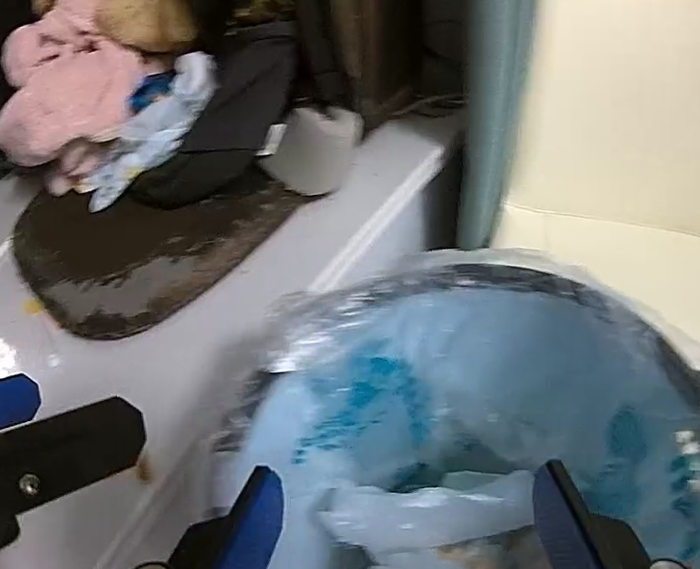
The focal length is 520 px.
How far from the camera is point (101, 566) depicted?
0.938ft

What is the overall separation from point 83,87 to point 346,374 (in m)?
0.469

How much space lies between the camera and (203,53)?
1.671ft

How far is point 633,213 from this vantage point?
63.6cm

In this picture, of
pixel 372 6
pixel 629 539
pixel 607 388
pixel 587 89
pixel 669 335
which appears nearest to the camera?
pixel 629 539

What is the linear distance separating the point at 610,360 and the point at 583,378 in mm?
30

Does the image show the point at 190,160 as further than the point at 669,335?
Yes

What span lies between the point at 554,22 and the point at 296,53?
322 mm

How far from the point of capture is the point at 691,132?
54.3 cm

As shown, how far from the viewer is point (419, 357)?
1.039 ft

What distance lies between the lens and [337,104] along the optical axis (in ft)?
1.526

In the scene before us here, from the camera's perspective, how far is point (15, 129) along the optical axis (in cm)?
49.7

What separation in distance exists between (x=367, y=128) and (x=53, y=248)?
0.366m

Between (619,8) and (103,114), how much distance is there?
2.033 ft

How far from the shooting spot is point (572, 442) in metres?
0.308

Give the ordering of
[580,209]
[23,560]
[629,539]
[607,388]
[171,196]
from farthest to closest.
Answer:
[580,209]
[171,196]
[23,560]
[607,388]
[629,539]

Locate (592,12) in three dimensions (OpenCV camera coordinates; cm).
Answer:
(28.4, -34.8, 51.8)

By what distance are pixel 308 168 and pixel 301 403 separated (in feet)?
0.907

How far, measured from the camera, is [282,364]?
247 mm

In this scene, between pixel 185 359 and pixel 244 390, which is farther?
pixel 185 359

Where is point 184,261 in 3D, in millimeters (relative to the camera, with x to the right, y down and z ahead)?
(-148, -23, 441)

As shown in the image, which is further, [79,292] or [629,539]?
[79,292]

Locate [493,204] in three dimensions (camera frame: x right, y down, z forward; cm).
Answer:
(17.4, -10.2, 61.0)
